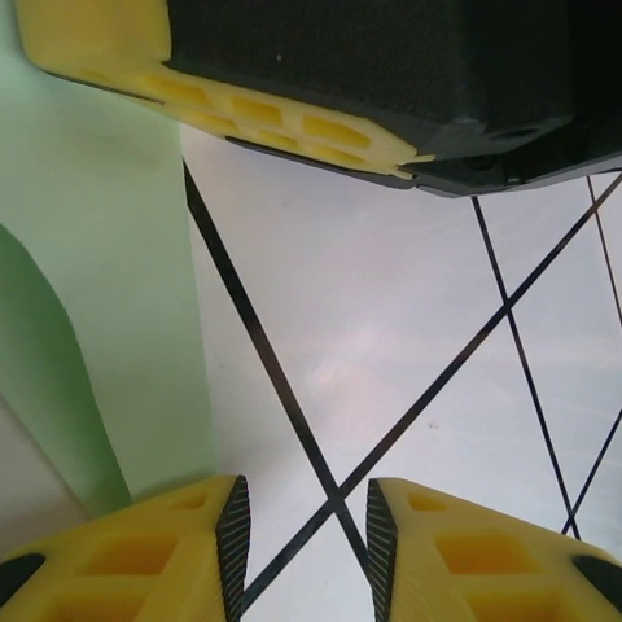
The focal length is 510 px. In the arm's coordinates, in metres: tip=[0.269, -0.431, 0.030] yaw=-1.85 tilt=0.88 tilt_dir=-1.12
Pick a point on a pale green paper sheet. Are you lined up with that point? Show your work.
Pale green paper sheet: at (71, 165)
Spot straight below the gripper: (244, 480)
Gap right in the image ≈ -0.038 m
Gap up in the image ≈ 0.059 m
Image right, in the arm's axes = (cos(yaw), sin(yaw)) = (cos(-1.85), sin(-1.85)) = (-0.276, -0.961)
Image up, in the arm's axes = (-sin(yaw), cos(yaw)) = (0.961, -0.276)
Move = gap right * image right + gap up * image up = -0.038 * (-0.276, -0.961) + 0.059 * (0.961, -0.276) = (0.067, 0.020) m
Goal = tip + move = (0.269, -0.431) + (0.067, 0.020) = (0.336, -0.411) m
Length of the move = sqrt(0.067^2 + 0.020^2) = 0.070 m
Lined up (within 0.02 m)? 0.070 >= 0.02, so no
